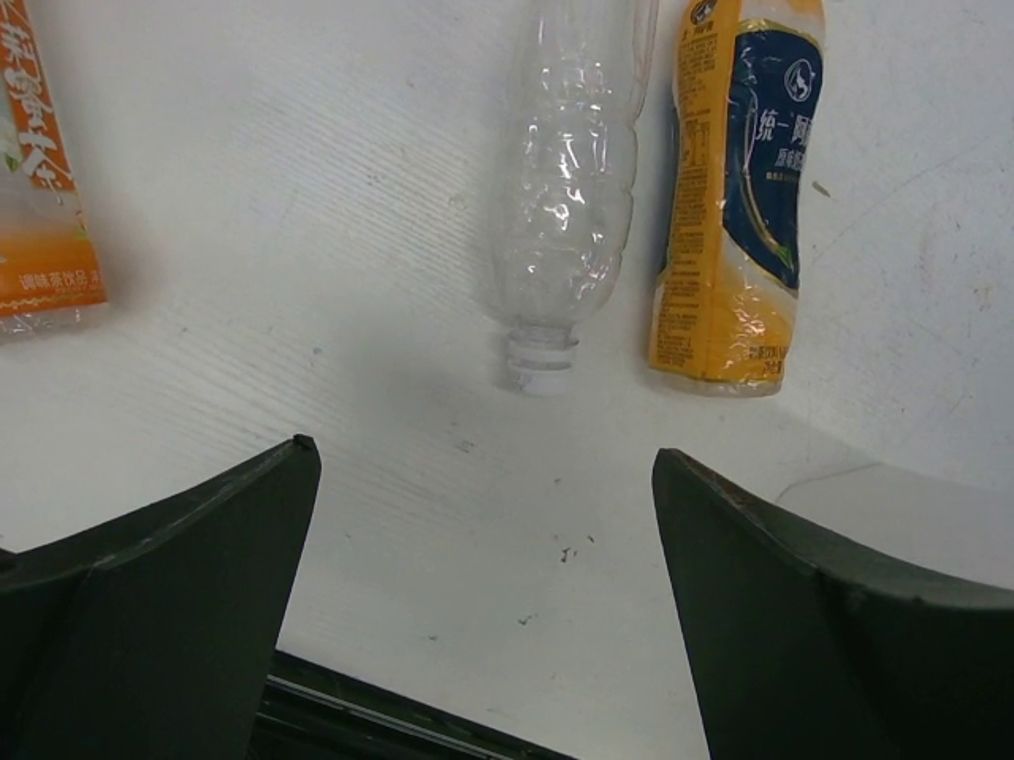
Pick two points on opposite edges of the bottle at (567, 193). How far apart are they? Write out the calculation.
Real span ≈ 5.6 cm
Opposite edges: (499, 185), (631, 202)
Span in pixels = √((631 - 499)² + (202 - 185)²) = 133 px
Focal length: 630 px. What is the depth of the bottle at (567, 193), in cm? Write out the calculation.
Distance from the camera = focal length · real span / span in pixels = 630 · 5.6 / 133 = 26.5 cm
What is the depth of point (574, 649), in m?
0.346
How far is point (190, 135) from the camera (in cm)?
26.9
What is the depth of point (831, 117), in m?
0.322
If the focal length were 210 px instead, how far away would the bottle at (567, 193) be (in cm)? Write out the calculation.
Distance from the camera = focal length · real span / span in pixels = 210 · 5.6 / 133 = 8.8 cm
